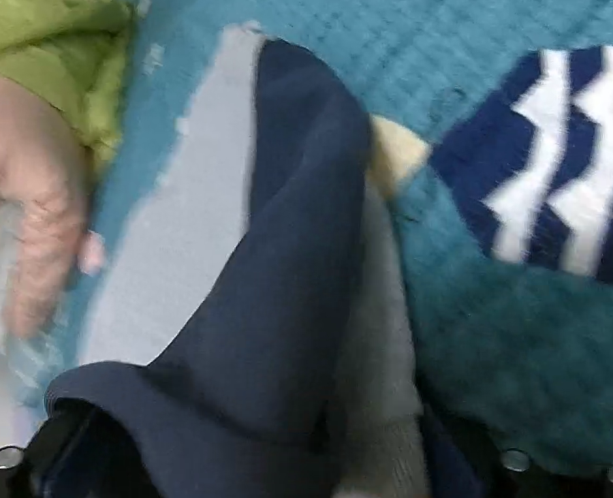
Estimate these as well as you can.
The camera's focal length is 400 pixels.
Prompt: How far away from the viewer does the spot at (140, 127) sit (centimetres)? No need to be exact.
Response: 42

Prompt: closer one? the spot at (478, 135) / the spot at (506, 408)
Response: spot at (506, 408)

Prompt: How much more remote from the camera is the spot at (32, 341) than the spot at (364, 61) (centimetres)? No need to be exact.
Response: 55

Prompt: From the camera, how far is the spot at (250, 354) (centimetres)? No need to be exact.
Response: 8

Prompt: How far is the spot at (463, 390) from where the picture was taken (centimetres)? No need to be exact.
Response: 10

